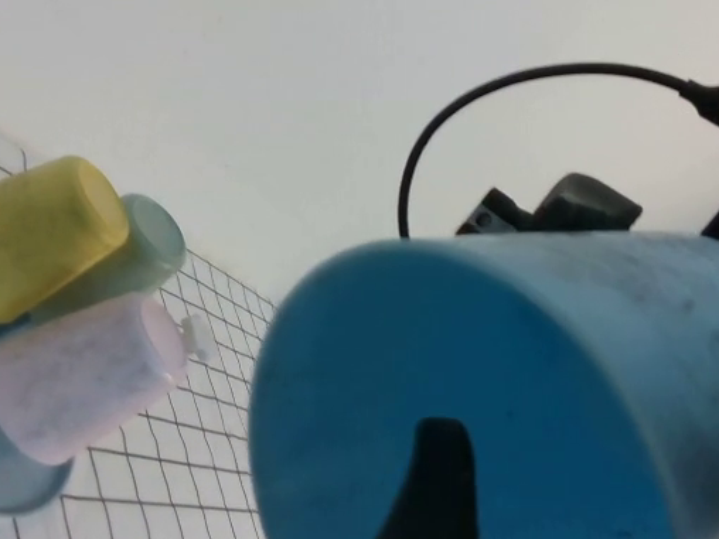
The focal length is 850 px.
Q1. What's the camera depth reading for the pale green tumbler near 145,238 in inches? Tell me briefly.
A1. The depth is 18.6 inches.

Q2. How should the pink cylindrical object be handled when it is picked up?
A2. It should be gripped gently around its sides and lifted clear of its neighbours without knocking them.

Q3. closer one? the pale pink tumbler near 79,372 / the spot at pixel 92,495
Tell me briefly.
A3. Going with the pale pink tumbler near 79,372.

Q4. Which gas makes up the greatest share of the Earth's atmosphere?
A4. Nitrogen

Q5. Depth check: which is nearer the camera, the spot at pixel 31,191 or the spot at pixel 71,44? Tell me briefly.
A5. Should be the spot at pixel 31,191.

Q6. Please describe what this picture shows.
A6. A large blue cylindrical object fills the foreground, with yellow, pale green, pink and blue cylindrical objects by a dark wire grid to the left, and a black cable and black parts against a pale background.

